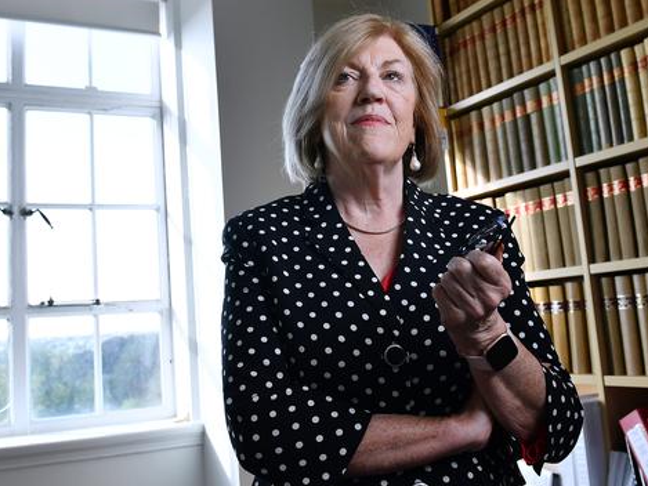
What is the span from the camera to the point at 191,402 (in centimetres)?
277

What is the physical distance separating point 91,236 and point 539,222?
1.83 meters

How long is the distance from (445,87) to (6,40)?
1.87 metres

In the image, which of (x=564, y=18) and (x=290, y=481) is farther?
(x=564, y=18)

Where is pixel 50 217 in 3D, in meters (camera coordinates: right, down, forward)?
(-1.17, -0.11, 2.75)

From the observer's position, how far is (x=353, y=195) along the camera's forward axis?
104 cm

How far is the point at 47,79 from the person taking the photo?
284 centimetres

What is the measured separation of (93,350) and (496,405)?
7.40 ft

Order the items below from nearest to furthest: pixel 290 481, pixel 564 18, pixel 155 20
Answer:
pixel 290 481 → pixel 564 18 → pixel 155 20

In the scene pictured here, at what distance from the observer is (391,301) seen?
91cm

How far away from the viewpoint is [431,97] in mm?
1133

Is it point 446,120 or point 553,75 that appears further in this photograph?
point 446,120

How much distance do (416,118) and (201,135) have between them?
177 centimetres

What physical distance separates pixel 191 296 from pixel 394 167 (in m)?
1.94

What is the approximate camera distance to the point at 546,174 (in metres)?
2.08

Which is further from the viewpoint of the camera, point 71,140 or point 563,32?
point 71,140

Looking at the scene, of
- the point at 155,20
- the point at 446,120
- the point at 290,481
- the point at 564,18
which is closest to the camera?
the point at 290,481

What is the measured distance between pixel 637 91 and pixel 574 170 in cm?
27

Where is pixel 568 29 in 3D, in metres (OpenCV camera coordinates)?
(0.74, -0.65, 2.05)

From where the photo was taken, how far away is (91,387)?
8.96 feet

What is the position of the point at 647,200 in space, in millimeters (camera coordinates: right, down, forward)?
(868, -113, 1824)

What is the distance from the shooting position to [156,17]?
306 cm

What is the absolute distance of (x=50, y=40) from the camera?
2865 millimetres
